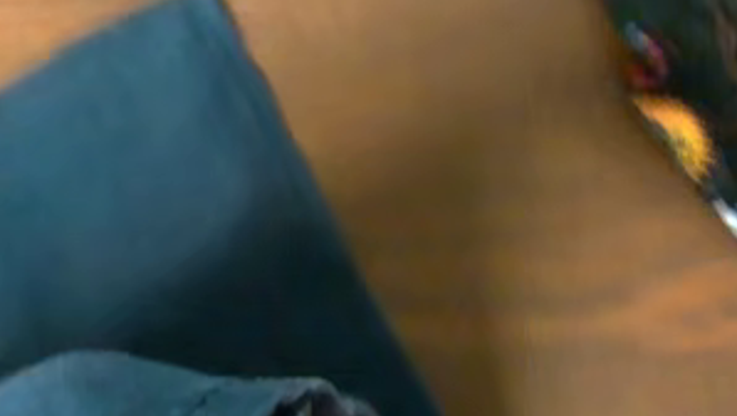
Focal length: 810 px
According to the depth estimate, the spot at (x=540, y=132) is thirty-seven centimetres from the camera.
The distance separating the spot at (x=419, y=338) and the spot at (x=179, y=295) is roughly eleven centimetres.
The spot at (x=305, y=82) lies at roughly thirty-nine centimetres from the camera.
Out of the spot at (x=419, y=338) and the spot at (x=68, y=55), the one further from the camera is the spot at (x=68, y=55).
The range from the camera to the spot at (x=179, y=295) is thirty-seven centimetres.
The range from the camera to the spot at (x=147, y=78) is forty-one centimetres.
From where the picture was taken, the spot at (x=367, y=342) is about thirty-six centimetres away.
